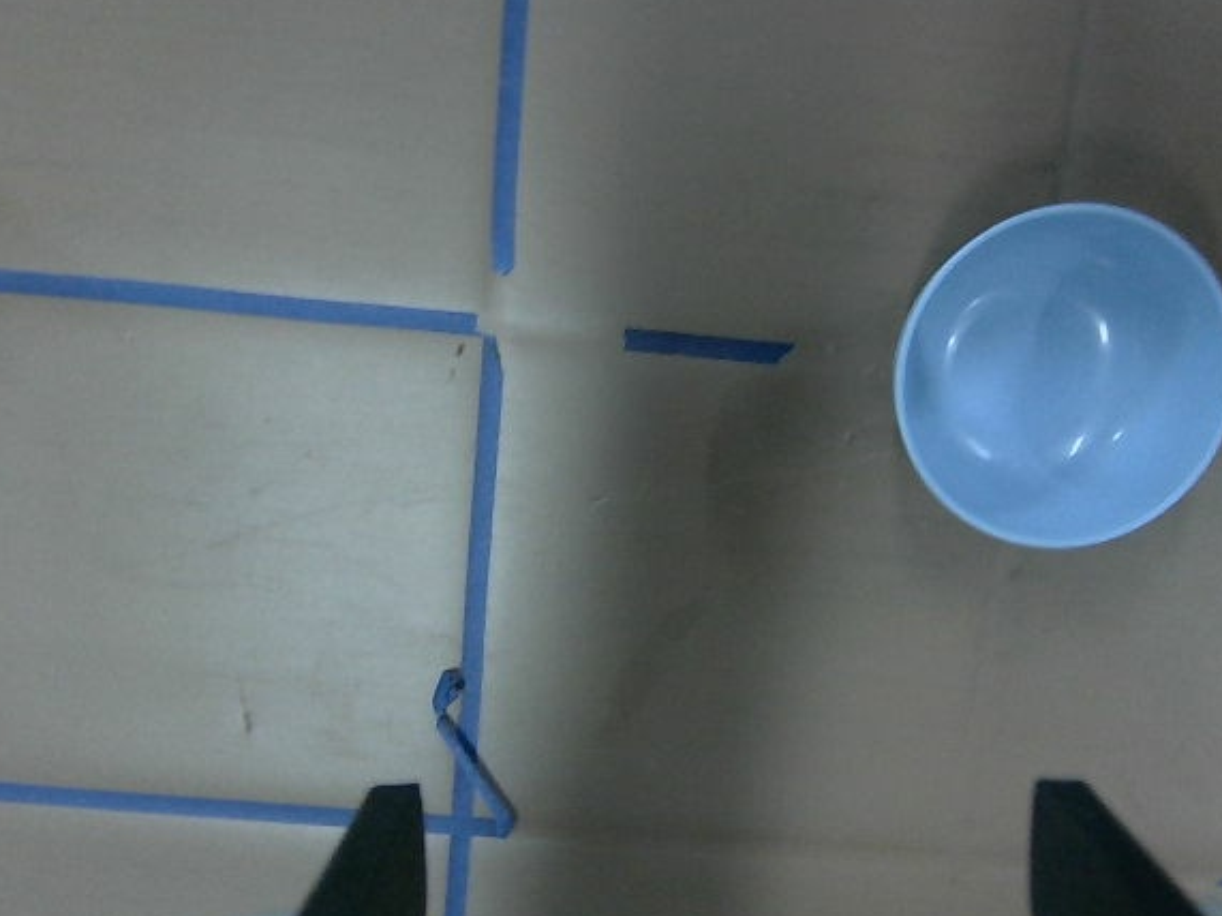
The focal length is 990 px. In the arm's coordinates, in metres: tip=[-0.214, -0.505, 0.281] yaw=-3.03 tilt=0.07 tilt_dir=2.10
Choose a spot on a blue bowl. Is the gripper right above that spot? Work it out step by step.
Blue bowl: pixel (1066, 369)
Where the gripper would land: (665, 454)
Gap right in the picture: about 0.176 m
Gap up in the picture: about 0.037 m
Picture right, in the arm's axes = (cos(yaw), sin(yaw)) = (cos(-3.03), sin(-3.03)) = (-0.994, -0.111)
Picture up, in the arm's axes = (-sin(yaw), cos(yaw)) = (0.111, -0.994)
Move = gap right * picture right + gap up * picture up = 0.176 * (-0.994, -0.111) + 0.037 * (0.111, -0.994) = (-0.171, -0.056) m
Goal = tip + move = (-0.214, -0.505) + (-0.171, -0.056) = (-0.385, -0.561) m
Distance to move = sqrt((-0.171)^2 + (-0.056)^2) = 0.180 m
Lined up (within 0.02 m)? 0.180 >= 0.02, so no
